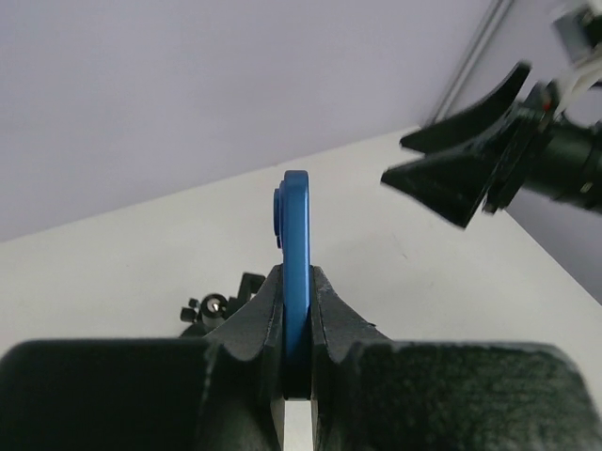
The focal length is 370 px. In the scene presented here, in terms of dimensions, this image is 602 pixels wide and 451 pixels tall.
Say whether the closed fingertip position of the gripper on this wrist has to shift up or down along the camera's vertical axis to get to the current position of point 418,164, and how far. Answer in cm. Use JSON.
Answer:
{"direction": "up", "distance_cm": 7.0}

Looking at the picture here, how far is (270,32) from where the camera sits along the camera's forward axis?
51.1 cm

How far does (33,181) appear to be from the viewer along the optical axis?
496 mm

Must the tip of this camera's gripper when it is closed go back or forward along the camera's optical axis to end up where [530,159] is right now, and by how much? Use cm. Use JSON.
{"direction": "forward", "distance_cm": 11.1}

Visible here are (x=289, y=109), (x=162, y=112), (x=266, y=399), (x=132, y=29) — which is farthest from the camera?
(x=289, y=109)

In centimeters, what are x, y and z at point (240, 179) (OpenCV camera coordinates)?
(-12.0, -9.8, 70.2)

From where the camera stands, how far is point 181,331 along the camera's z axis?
20.27 inches

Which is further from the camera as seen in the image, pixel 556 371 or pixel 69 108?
pixel 69 108

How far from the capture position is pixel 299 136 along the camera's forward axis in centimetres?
71.6

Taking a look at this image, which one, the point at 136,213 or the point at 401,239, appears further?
the point at 401,239

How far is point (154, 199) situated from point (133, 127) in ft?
0.513

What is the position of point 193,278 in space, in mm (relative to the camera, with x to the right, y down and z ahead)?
(-169, 72, 565)

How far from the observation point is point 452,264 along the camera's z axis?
2.196 feet

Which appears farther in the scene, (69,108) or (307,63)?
(307,63)

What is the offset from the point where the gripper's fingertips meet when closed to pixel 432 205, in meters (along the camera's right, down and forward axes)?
(0.108, -0.039, 0.156)

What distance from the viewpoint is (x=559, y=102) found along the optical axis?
0.249 meters

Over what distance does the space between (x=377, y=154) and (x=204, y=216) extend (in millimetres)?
406

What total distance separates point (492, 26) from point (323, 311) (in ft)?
2.771

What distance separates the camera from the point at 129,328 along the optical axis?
50.4cm

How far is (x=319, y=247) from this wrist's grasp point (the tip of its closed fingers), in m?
0.493

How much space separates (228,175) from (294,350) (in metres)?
0.622

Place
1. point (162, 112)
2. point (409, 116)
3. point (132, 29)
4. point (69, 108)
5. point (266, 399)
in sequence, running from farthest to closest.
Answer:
1. point (409, 116)
2. point (162, 112)
3. point (69, 108)
4. point (132, 29)
5. point (266, 399)

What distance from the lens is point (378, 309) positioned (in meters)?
0.589

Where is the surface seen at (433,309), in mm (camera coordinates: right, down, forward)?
(213, 129, 607)

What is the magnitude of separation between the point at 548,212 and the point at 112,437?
0.892 m

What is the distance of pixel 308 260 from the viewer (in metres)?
0.110

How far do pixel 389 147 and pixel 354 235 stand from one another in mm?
281
